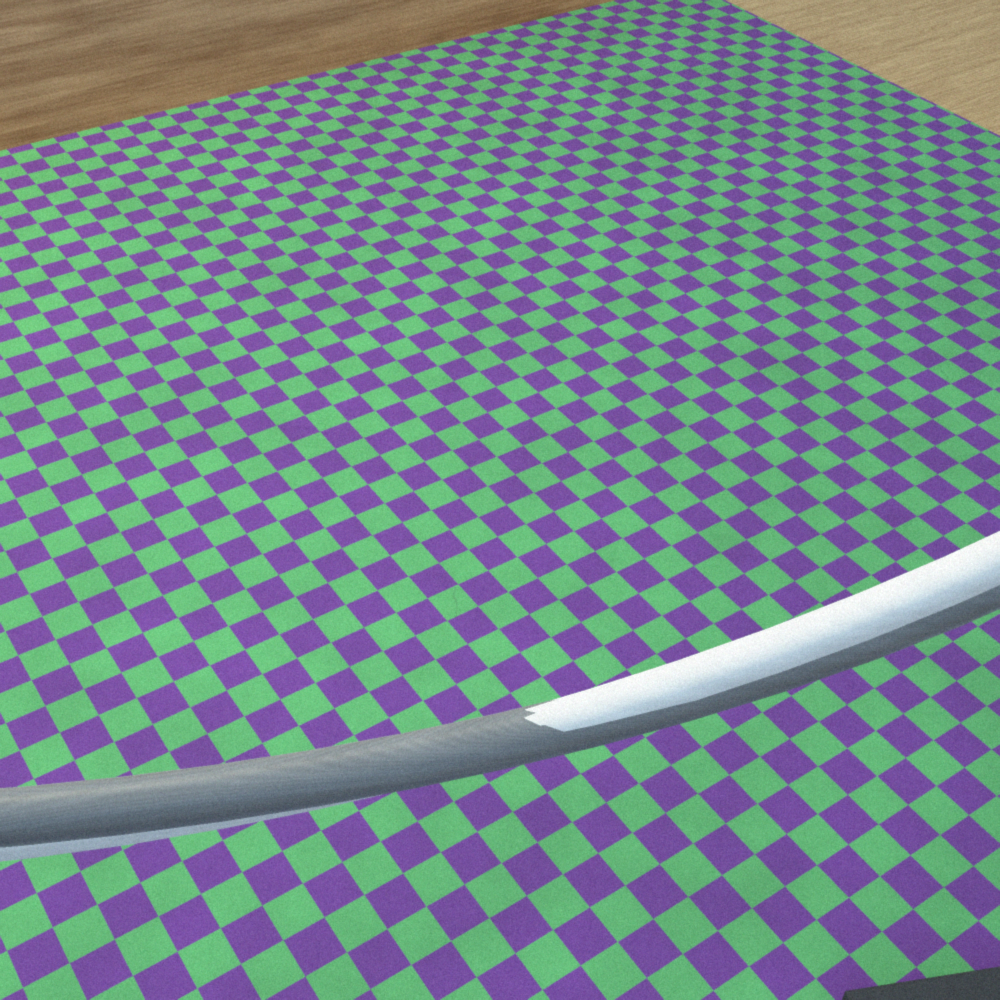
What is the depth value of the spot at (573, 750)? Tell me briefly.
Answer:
Maybe 29.5 centimeters.
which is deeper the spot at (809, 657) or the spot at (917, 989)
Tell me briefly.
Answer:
The spot at (917, 989) is the more distant one.
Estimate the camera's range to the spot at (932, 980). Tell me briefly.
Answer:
Maybe 48.6 centimeters.
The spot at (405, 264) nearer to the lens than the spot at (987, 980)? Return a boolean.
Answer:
False
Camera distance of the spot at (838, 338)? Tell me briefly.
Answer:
Roughly 82.4 centimeters.
